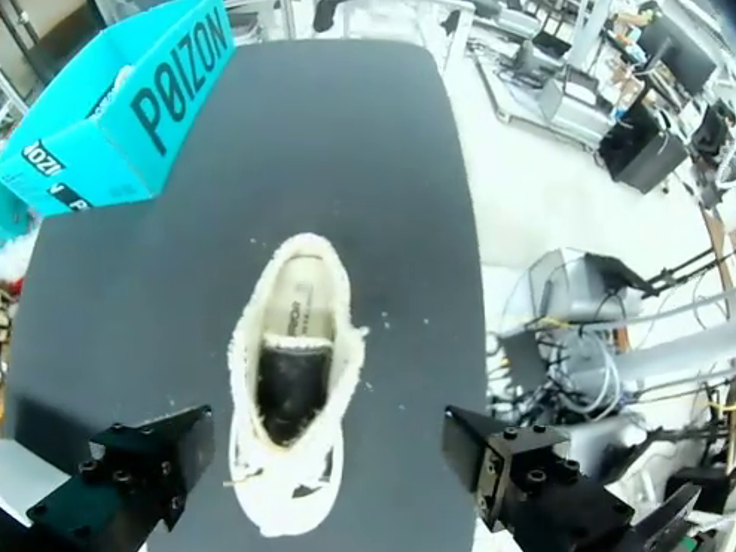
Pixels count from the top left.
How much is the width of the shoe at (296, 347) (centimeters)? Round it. Just about 8 cm.
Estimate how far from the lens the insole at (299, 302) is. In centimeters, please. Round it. Maybe 29 cm.
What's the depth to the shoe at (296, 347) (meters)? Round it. The depth is 0.22 m.
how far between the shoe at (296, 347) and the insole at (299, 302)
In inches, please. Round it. My estimate is 3 in.
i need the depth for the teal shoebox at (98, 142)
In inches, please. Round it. 9 in or so.
